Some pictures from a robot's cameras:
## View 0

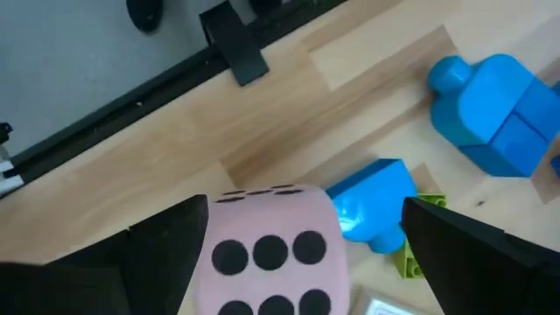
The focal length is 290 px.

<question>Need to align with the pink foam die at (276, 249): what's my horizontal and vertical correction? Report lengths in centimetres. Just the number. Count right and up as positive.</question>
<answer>-1.3, -3.3</answer>
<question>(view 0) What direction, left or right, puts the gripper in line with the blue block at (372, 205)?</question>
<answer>right</answer>
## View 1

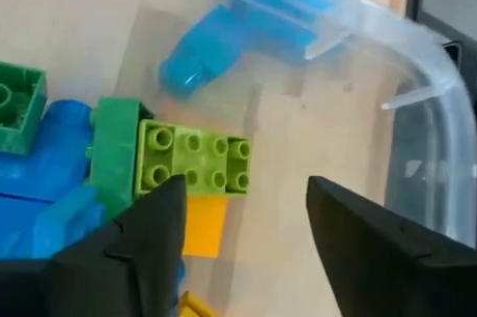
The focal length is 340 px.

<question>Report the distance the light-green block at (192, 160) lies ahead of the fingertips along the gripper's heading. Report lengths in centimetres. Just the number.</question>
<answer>5.0</answer>
